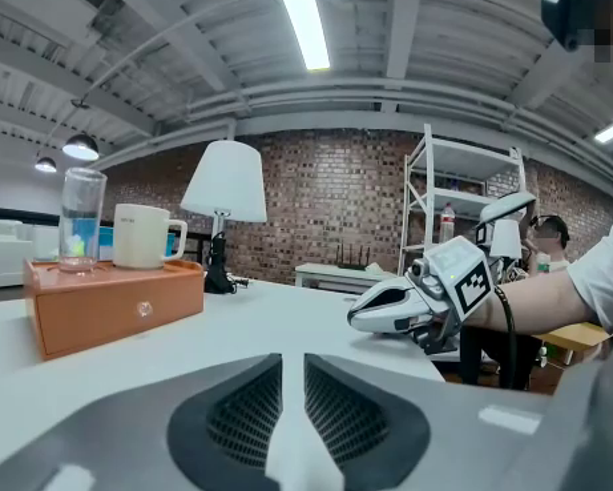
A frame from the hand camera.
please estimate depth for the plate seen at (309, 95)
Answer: I can't find the plate in this picture.
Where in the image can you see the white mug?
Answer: (144, 236)
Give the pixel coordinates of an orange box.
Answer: (117, 304)
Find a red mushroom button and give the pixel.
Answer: I don't see any red mushroom button in this image.
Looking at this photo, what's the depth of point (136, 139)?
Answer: 2.895 metres
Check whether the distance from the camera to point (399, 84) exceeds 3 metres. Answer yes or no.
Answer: No
